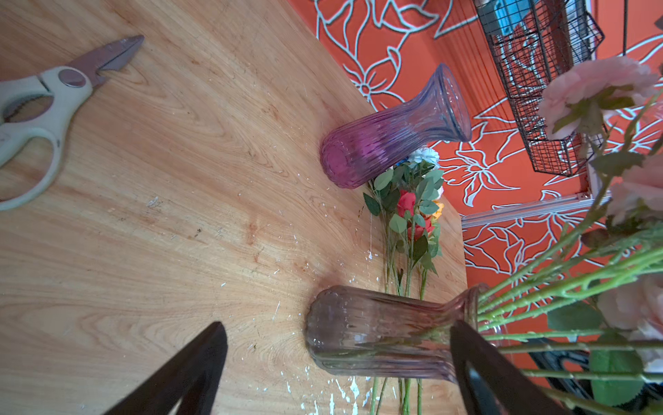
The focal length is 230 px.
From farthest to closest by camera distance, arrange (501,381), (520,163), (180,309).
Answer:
(520,163) > (180,309) > (501,381)

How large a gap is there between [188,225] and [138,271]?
0.055 m

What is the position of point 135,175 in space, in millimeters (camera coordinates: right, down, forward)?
(-193, -22, 223)

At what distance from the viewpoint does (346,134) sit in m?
0.377

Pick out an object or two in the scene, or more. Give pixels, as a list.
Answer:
- purple glass vase (387,140)

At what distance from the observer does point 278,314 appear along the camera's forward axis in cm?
29.2

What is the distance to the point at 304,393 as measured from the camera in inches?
11.48

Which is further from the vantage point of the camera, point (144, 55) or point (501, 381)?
point (144, 55)

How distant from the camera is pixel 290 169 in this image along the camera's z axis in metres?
0.363

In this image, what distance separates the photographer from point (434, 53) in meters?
0.513

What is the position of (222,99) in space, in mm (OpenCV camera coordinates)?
(-151, -123, 307)

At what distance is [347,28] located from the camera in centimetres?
50.4

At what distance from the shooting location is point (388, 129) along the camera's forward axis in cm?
33.5

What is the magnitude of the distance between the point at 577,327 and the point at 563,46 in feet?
1.628

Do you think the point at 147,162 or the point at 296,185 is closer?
the point at 147,162

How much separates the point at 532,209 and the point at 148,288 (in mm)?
1074

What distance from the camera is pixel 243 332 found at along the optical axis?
0.848 feet

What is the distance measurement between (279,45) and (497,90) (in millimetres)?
503
